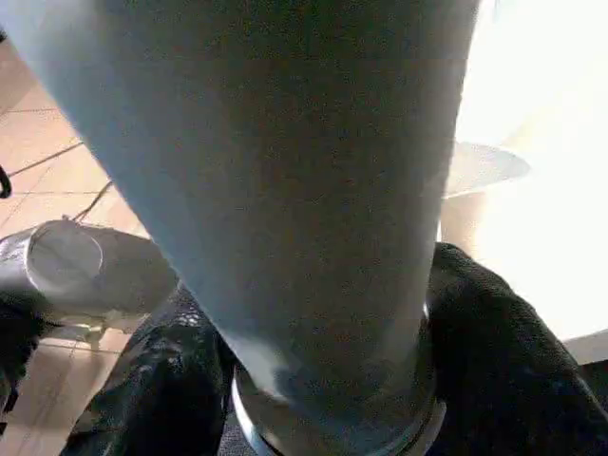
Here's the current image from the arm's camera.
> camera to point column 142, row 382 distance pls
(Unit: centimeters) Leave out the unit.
6.2
